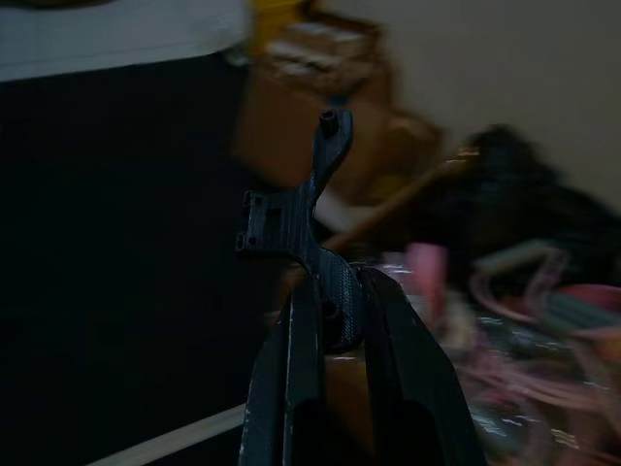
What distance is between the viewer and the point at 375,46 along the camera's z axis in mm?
908

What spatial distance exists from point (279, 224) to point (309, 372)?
0.212 feet

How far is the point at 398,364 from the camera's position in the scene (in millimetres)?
72

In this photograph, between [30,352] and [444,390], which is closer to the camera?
[444,390]

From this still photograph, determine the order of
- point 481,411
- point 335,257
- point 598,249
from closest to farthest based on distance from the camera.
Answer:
point 335,257 < point 481,411 < point 598,249

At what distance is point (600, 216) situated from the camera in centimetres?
54.6

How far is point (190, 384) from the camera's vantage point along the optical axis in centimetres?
72.4

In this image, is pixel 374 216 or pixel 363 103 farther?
pixel 363 103

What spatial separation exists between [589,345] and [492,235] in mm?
159

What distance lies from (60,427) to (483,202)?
75.6cm

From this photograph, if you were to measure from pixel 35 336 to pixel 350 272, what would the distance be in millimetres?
867

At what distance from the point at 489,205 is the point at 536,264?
9.2 centimetres

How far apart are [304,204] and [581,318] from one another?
0.442 meters

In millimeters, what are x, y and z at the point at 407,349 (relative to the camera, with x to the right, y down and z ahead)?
(18, 22, 75)

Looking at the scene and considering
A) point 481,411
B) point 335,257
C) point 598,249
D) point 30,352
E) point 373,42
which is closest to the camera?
point 335,257

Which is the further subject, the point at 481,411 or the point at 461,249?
the point at 461,249

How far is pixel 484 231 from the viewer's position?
0.518 meters

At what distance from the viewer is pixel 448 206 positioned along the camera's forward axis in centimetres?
58.2

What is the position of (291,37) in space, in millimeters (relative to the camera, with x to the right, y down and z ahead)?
(-44, -413, 858)

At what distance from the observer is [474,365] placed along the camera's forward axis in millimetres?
440

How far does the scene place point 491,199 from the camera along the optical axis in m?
0.532

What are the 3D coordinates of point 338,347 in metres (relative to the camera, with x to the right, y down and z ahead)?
(0.006, 0.027, 0.093)

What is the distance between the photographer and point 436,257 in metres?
0.510
